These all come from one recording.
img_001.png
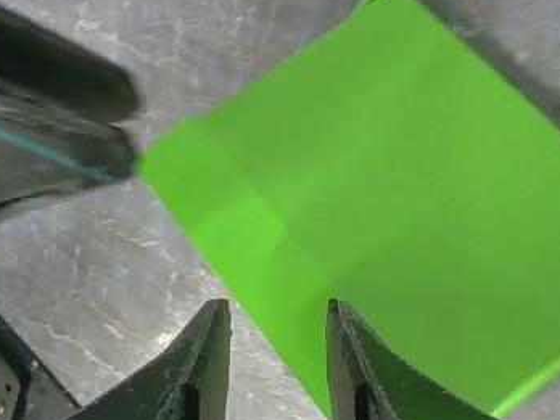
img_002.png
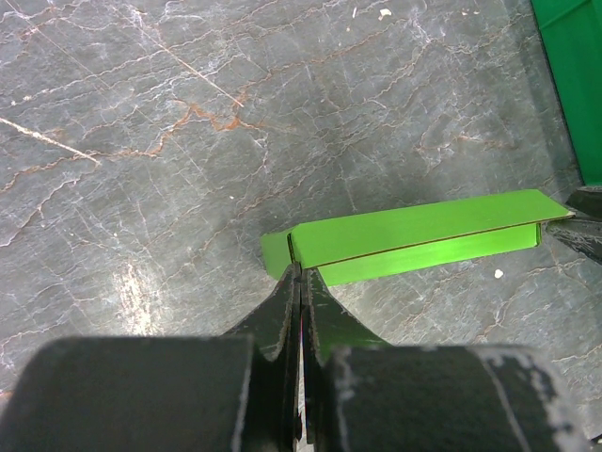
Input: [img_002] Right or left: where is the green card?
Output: right
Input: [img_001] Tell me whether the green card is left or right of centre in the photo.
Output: right
